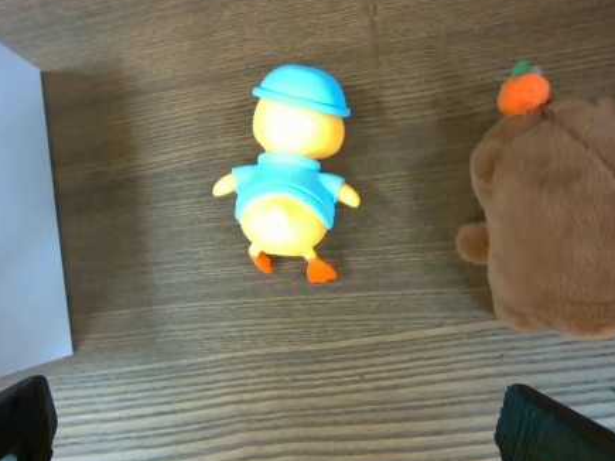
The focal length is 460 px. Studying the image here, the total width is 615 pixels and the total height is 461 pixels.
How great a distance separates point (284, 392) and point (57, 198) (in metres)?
0.189

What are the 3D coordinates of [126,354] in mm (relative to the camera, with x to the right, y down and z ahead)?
(-112, 76, 276)

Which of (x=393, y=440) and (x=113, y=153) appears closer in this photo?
(x=393, y=440)

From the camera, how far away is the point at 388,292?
26.8 centimetres

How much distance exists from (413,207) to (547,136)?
8.4 centimetres

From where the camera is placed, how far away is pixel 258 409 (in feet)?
0.879

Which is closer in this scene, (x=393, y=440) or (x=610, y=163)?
(x=610, y=163)

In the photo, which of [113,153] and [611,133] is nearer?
[611,133]

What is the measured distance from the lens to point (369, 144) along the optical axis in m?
0.277

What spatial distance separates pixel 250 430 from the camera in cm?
26.7

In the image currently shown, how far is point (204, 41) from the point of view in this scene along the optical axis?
0.953 ft

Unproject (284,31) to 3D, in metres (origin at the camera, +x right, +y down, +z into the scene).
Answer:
(-0.015, -0.125, 0.287)

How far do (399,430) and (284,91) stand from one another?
197mm

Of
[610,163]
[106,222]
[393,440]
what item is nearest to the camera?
[610,163]

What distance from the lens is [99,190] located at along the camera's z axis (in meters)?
0.287

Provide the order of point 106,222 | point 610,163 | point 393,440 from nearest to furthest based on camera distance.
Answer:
point 610,163 → point 393,440 → point 106,222

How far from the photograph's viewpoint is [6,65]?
0.262 metres

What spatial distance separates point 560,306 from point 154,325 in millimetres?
217

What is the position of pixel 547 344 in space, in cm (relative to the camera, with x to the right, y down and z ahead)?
(13.3, 6.3, 26.0)

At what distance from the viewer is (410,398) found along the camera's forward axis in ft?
0.861

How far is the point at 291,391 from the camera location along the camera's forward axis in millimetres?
267

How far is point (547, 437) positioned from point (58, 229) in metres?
0.291

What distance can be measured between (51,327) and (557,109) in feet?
0.963
